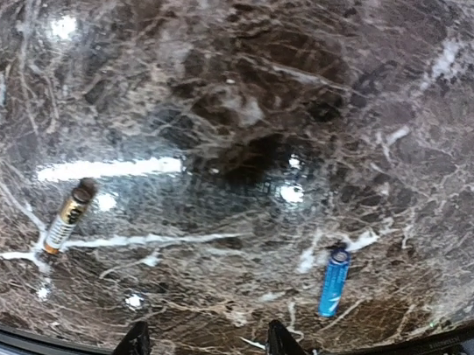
For the fingertips to be even with the small blue cylindrical battery, the arm must advance 1.4 inches.
Lining up the fingers on the small blue cylindrical battery means moving them 2.4 inches right and 0.0 inches up.
